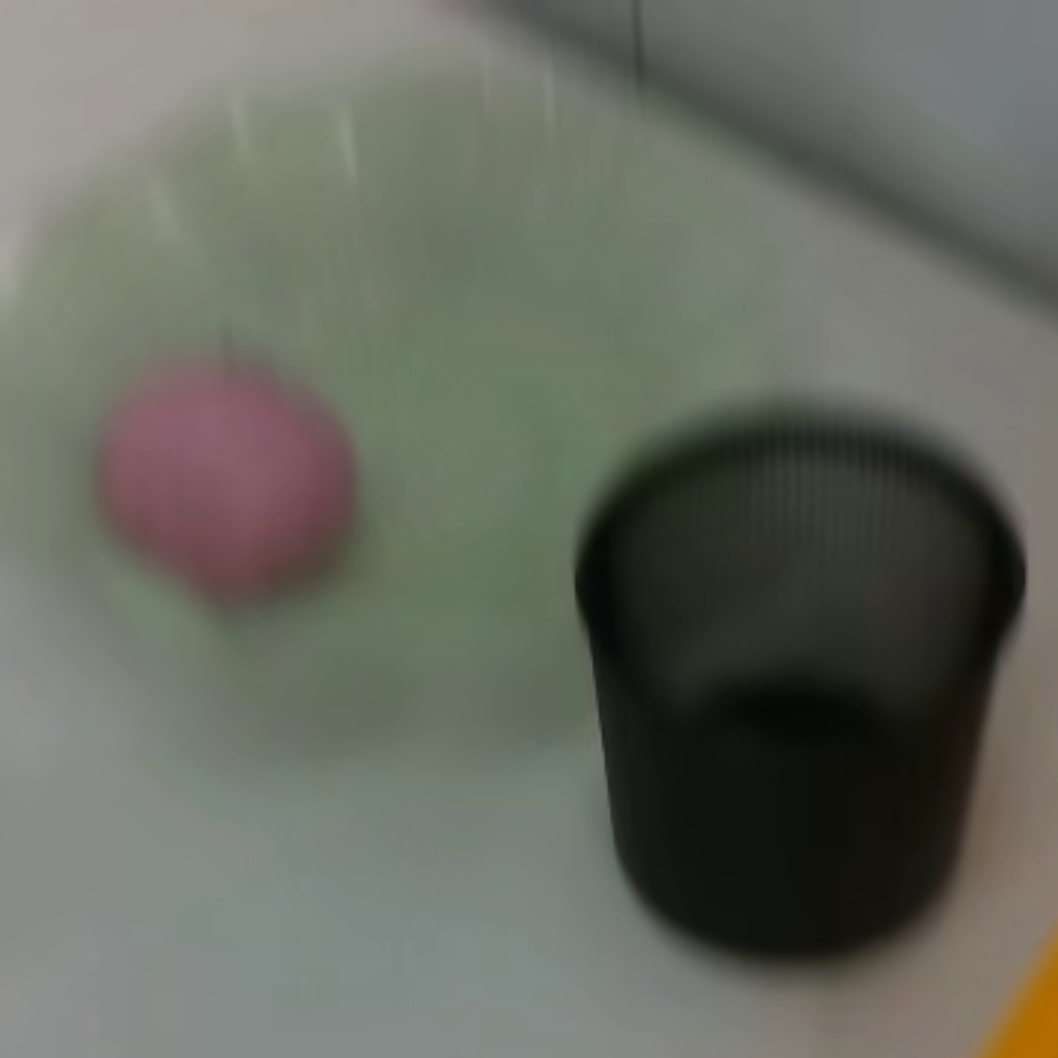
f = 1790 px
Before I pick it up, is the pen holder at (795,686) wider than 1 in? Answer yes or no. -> yes
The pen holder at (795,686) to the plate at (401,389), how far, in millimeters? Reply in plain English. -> Measured in 3D, the distance from the pen holder at (795,686) to the plate at (401,389) is 164 mm.
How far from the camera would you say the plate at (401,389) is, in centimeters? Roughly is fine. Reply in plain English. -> The plate at (401,389) is at a depth of 52 cm.
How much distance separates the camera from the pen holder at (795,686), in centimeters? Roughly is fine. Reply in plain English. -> The depth of the pen holder at (795,686) is 42 cm.
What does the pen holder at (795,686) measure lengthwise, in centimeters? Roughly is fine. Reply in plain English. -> The longest side of the pen holder at (795,686) is approximately 12 cm.
